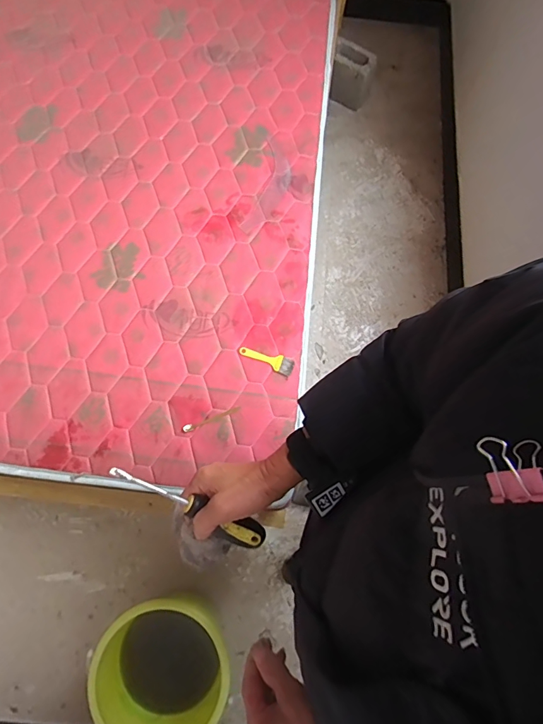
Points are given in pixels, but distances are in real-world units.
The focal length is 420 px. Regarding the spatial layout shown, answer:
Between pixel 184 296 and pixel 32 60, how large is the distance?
94.0cm

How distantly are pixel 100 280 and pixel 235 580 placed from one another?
3.068ft

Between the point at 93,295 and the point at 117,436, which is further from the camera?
the point at 93,295

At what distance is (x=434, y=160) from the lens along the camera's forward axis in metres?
1.802

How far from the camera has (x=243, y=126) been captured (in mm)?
1221

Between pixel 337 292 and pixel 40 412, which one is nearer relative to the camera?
pixel 40 412

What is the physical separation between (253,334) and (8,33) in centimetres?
127.1

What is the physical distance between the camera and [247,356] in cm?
102.3

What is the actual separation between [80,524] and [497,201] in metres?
1.756

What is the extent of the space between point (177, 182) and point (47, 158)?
372mm

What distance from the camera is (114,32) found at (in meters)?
1.308

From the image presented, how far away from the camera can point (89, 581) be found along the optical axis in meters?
1.266

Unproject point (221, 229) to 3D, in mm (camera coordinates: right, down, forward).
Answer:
(-136, -359, 1128)

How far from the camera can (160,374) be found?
0.999m

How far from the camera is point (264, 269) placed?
109.7 centimetres

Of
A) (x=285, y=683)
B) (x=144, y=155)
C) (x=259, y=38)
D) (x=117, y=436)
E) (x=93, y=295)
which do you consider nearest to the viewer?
(x=285, y=683)

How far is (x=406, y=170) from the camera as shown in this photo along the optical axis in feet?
5.879

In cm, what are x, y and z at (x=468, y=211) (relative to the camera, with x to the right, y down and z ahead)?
(75.5, -57.6, 159.2)

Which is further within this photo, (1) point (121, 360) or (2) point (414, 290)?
(2) point (414, 290)

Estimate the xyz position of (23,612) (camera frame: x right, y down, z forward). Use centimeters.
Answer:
(-73.4, 74.1, 123.1)

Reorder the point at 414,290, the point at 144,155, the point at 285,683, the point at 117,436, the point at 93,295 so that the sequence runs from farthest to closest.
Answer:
the point at 414,290
the point at 144,155
the point at 93,295
the point at 117,436
the point at 285,683

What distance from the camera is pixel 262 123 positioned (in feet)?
3.983

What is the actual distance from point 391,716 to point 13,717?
1424 mm
